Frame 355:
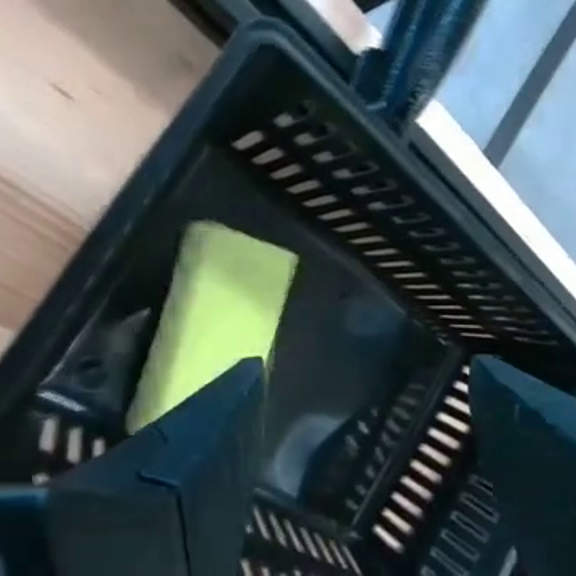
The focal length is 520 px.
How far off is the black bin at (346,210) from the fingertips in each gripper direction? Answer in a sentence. Move the gripper 4 mm to the left, 23 mm up and 55 mm forward.
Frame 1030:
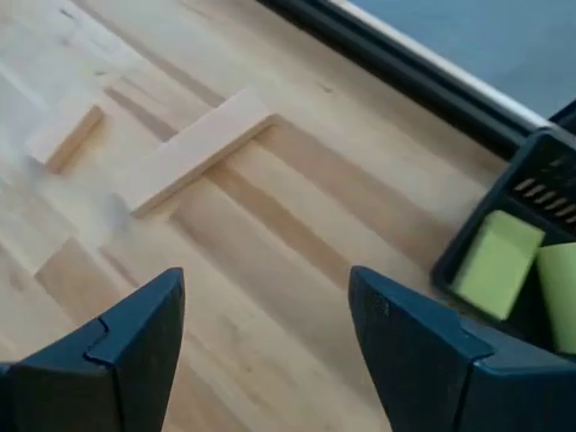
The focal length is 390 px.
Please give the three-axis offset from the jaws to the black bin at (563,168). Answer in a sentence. Move 174 mm to the right, 5 mm up and 116 mm forward.
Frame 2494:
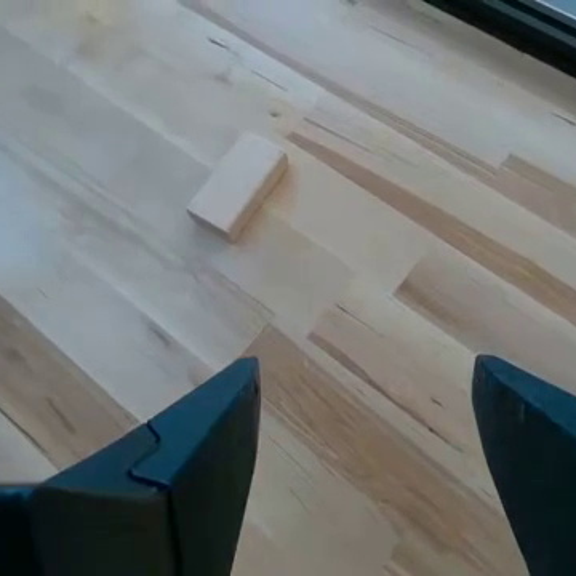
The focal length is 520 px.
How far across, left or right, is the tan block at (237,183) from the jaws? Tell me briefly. Looks like 60 mm to the left.
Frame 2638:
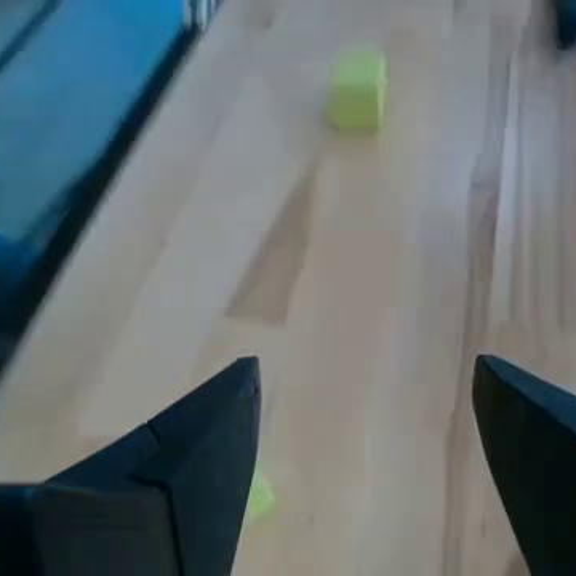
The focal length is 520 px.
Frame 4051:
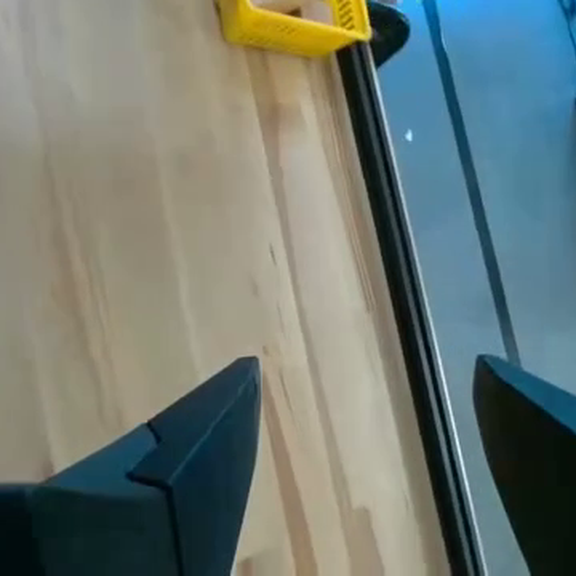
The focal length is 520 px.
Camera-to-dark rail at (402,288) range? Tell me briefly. Roughly 449 mm.
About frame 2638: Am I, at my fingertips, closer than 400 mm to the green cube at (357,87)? yes
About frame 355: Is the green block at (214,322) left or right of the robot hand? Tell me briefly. Left, as far as I can tell.
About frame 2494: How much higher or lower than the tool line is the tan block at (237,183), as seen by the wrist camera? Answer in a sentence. The tan block at (237,183) is 8 mm up.
